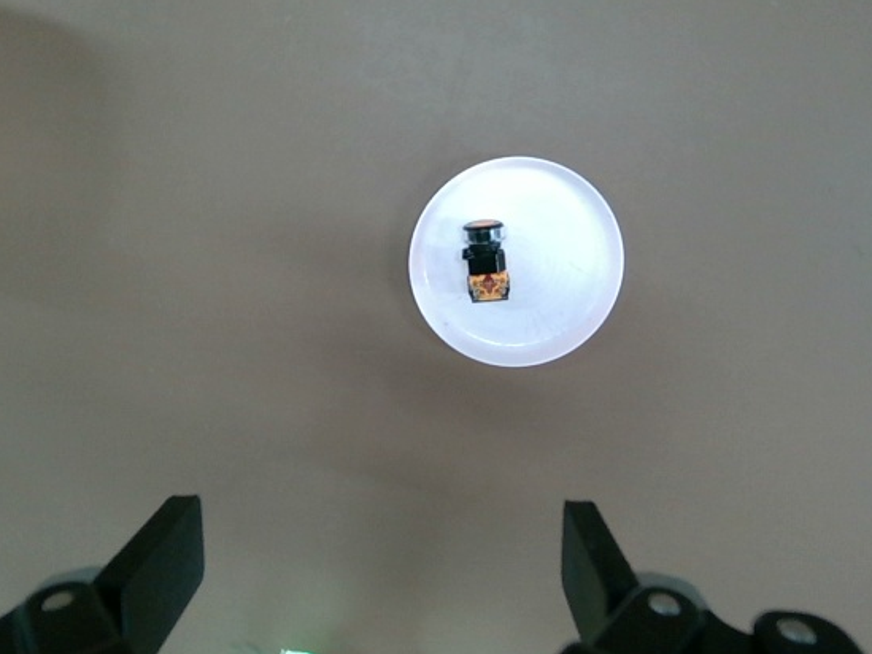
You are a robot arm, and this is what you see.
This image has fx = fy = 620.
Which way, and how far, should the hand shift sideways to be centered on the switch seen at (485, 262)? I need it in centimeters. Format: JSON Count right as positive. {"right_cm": 6.1}
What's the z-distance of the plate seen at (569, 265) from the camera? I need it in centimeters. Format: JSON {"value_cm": 54.4}
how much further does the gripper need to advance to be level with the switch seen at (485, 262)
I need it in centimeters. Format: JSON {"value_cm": 36.6}
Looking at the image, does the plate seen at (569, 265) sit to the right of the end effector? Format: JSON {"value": true}
